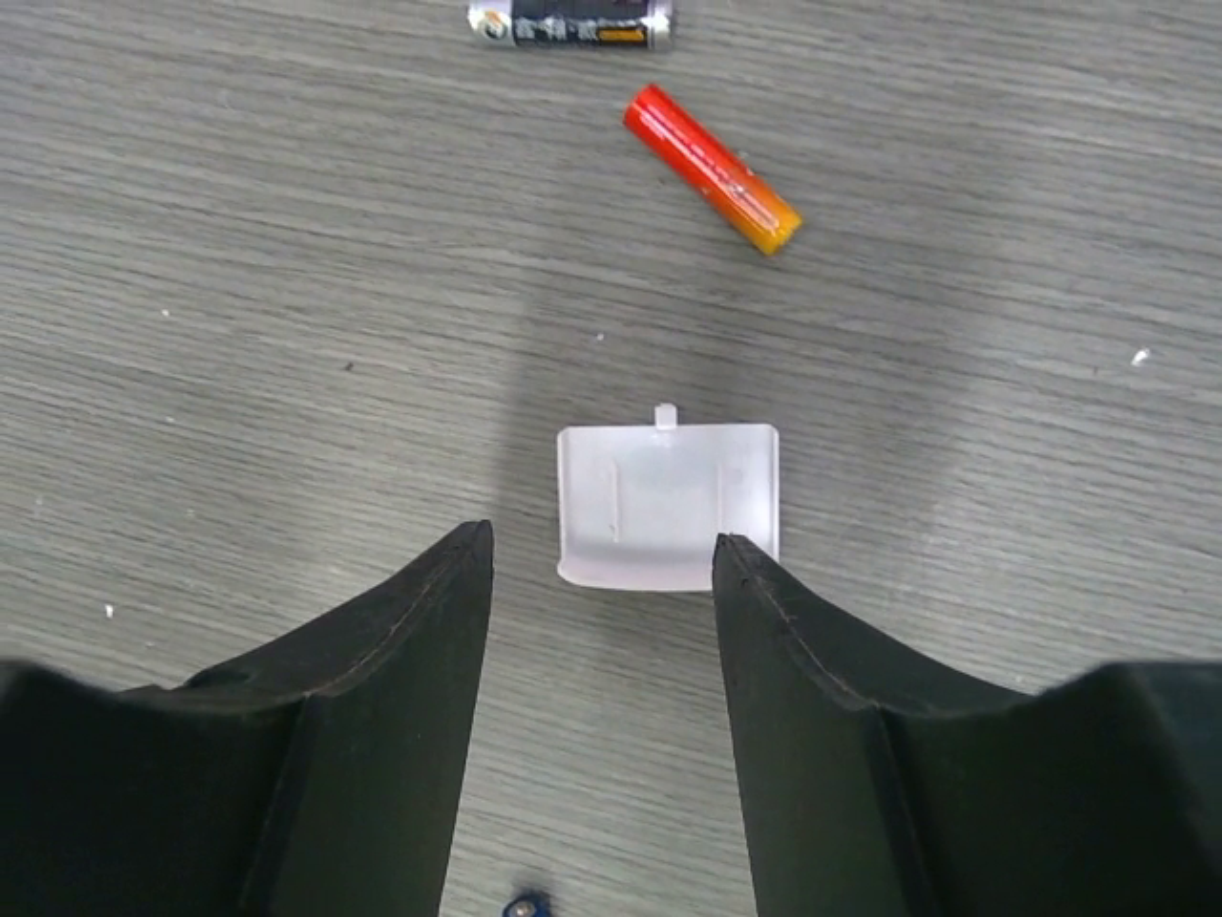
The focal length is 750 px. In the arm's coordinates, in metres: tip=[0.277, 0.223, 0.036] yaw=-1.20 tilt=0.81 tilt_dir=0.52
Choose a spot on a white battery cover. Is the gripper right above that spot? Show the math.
White battery cover: at (669, 505)
Where the gripper would land: (614, 531)
Gap right in the image ≈ 0.012 m
Gap up in the image ≈ 0.006 m
Image right, in the arm's axes = (cos(yaw), sin(yaw)) = (cos(-1.20), sin(-1.20)) = (0.362, -0.932)
Image up, in the arm's axes = (-sin(yaw), cos(yaw)) = (0.932, 0.362)
Move = gap right × image right + gap up × image up = 0.012 × (0.362, -0.932) + 0.006 × (0.932, 0.362) = (0.010, -0.009) m
Target = tip + move = (0.277, 0.223) + (0.010, -0.009) = (0.287, 0.214) m
Length of the move = √(0.010² + (-0.009)²) = 0.013 m
Lined up (within 0.02 m)? 0.013 < 0.02, so yes
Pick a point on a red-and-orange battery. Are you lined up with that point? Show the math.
Red-and-orange battery: at (711, 170)
Where the gripper would land: (614, 531)
Gap right in the image ≈ 0.021 m
Gap up in the image ≈ 0.076 m
Image right, in the arm's axes = (cos(yaw), sin(yaw)) = (cos(-1.20), sin(-1.20)) = (0.362, -0.932)
Image up, in the arm's axes = (-sin(yaw), cos(yaw)) = (0.932, 0.362)
Move = gap right × image right + gap up × image up = 0.021 × (0.362, -0.932) + 0.076 × (0.932, 0.362) = (0.078, 0.008) m
Target = tip + move = (0.277, 0.223) + (0.078, 0.008) = (0.355, 0.231) m
Length of the move = √(0.078² + 0.008²) = 0.078 m
Lined up (within 0.02 m)? 0.078 ≥ 0.02, so no
